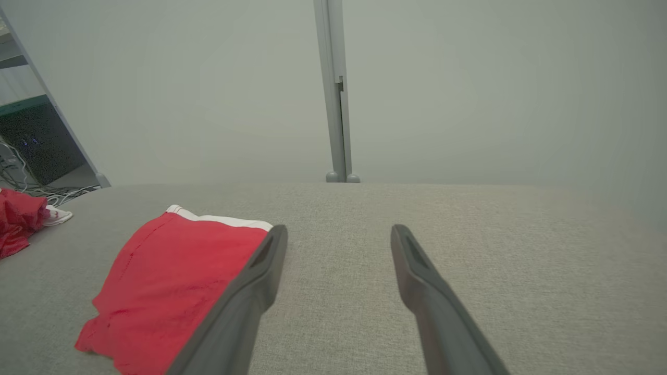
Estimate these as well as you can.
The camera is eight inches above the table.
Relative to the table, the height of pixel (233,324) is six inches.
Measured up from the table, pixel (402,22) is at ten inches.
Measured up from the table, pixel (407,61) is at seven inches.
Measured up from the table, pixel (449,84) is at five inches.
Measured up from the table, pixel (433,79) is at five inches.
